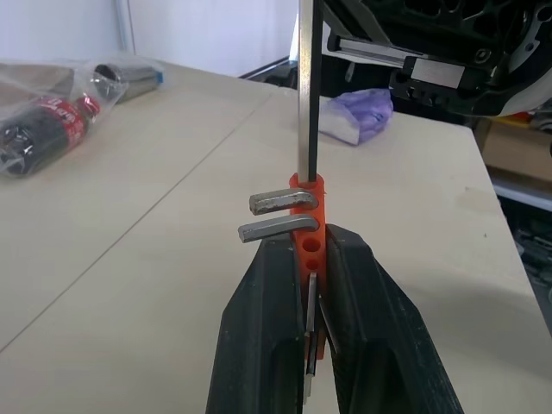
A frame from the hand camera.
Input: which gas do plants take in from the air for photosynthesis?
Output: carbon dioxide
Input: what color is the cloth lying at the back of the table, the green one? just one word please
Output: purple
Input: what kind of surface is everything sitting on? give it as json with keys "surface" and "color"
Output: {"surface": "table", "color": "off-white"}
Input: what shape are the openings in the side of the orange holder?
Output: they're round.
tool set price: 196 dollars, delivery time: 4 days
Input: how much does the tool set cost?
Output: 196 dollars
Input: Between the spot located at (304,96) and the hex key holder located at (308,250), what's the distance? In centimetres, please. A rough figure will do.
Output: About 4 cm.
